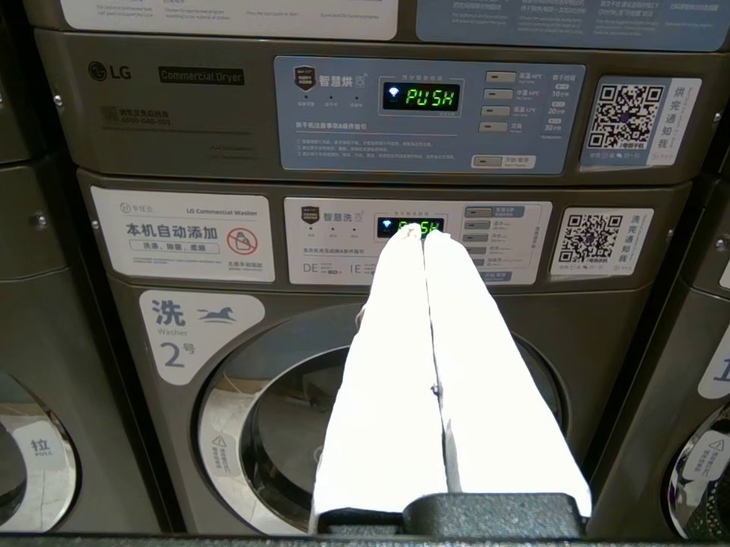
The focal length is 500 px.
Is pixel (x=328, y=184) at less than 80 cm from the camera? True or false?
Answer:
True
From where this photo was taken, how far away is the control panels @ (x=423, y=115)? Answer in a sentence.
Answer:
It's roughly 45.7 cm from the lens.
Quick one: pixel (x=697, y=159) nearer the lens than pixel (x=137, y=409)? True or false?
Answer:
True
Which one is farther, camera-wise: pixel (x=609, y=335) or pixel (x=208, y=241)? Tell me briefly.
Answer:
Farther: pixel (x=609, y=335)
distance camera pixel (x=633, y=238)
Tell me briefly.
Answer:
Approximately 54.3 cm.
If I'm looking through this camera, how far away is pixel (x=136, y=73)? Answer in a sentence.
Answer:
Its depth is about 44.6 cm.
Measure how far the control panels @ (x=423, y=115) and pixel (x=137, y=409) are from each other. Answer in a sentence.
Answer:
The distance is about 60.1 cm.
